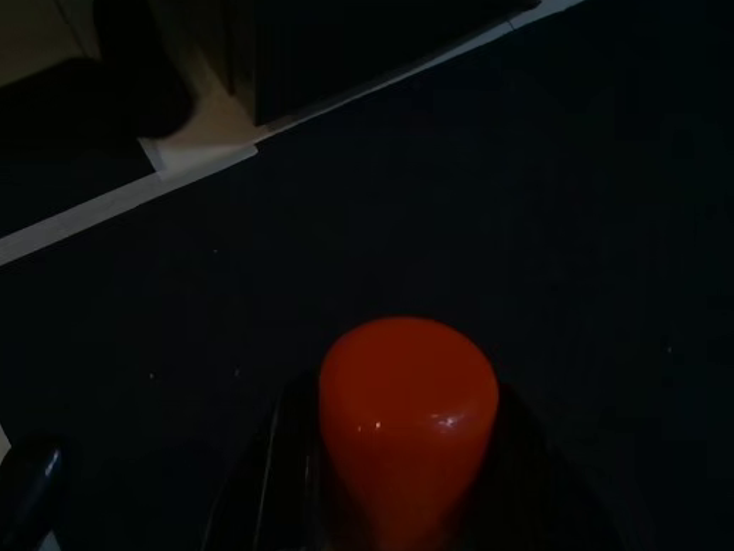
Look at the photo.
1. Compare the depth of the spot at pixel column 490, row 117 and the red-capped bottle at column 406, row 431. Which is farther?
The spot at pixel column 490, row 117
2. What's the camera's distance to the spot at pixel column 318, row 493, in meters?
~0.070 meters
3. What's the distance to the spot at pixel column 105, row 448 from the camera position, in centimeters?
~54.3 centimeters
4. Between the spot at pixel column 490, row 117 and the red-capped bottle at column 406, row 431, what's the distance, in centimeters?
~66.0 centimeters
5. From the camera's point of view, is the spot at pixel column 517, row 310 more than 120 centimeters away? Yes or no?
No
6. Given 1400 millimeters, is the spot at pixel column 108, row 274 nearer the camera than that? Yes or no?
Yes
